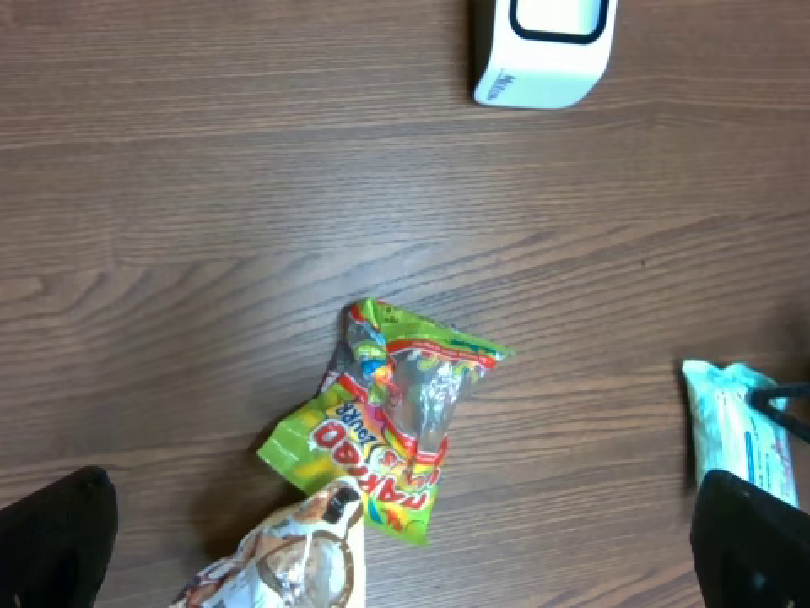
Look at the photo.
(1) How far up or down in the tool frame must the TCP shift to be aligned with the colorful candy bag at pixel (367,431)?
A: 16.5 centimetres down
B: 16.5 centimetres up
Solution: A
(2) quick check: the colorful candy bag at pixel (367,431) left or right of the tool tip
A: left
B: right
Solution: A
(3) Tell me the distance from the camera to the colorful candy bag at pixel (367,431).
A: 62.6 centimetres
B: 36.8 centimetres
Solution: B
